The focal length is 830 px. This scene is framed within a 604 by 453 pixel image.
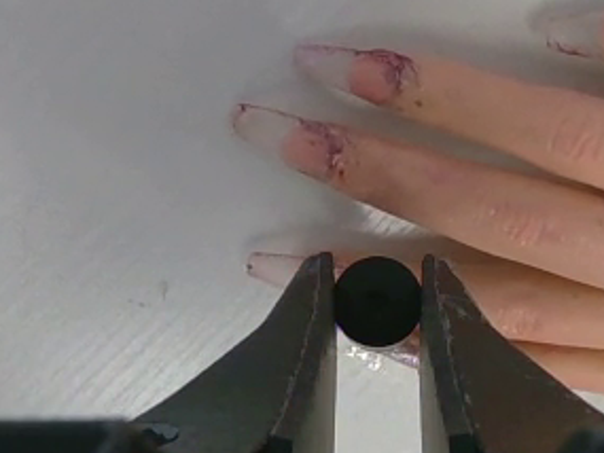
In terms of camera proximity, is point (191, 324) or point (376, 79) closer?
point (376, 79)

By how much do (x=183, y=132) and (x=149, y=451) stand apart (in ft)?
0.444

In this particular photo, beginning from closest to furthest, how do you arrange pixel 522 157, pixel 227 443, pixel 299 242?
pixel 227 443, pixel 522 157, pixel 299 242

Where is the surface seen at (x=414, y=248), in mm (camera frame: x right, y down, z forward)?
(25, 5, 186)

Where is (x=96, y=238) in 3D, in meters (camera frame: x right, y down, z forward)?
(-0.042, 0.002, 0.178)

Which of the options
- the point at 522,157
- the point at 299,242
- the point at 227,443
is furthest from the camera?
the point at 299,242

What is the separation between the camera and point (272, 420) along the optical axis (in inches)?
3.16

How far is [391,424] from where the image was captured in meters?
0.200

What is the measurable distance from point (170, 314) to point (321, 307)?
7.3cm

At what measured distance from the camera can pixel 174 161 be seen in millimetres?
175

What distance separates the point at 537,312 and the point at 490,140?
0.039 m

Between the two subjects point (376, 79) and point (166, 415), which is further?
point (376, 79)

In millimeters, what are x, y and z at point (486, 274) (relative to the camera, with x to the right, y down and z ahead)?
(40, 10, 177)

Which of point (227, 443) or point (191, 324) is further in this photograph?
point (191, 324)

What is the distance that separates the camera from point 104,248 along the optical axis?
0.178m

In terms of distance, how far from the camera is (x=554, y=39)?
0.173m

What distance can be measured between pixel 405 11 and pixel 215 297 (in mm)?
74

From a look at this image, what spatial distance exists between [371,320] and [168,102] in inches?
2.50

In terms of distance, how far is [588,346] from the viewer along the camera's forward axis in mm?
178

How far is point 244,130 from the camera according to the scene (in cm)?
17.3

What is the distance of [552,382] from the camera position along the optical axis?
90mm

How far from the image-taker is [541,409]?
3.18 inches

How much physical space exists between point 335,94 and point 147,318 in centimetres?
6.3
